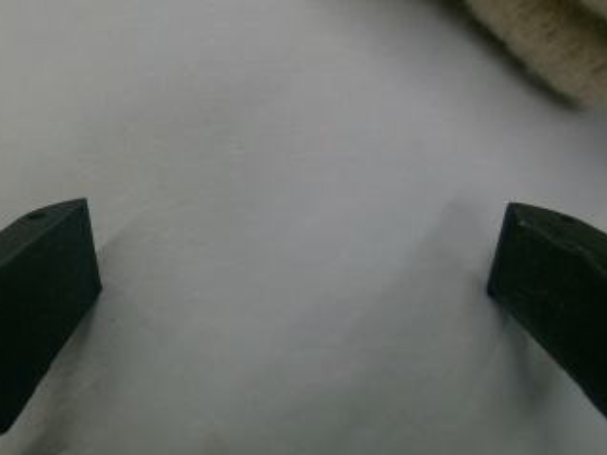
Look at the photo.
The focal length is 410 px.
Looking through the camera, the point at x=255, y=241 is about 10.0 centimeters away.
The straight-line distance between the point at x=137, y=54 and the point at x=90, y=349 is 8.7 centimeters.
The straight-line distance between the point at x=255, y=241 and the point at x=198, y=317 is 2.2 centimeters.
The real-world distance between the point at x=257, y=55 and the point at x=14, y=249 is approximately 9.0 centimeters.
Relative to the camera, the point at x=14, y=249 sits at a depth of 6.0 centimeters.
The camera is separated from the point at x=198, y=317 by 9.1 centimeters.
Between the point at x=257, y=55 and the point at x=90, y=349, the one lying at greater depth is the point at x=257, y=55.
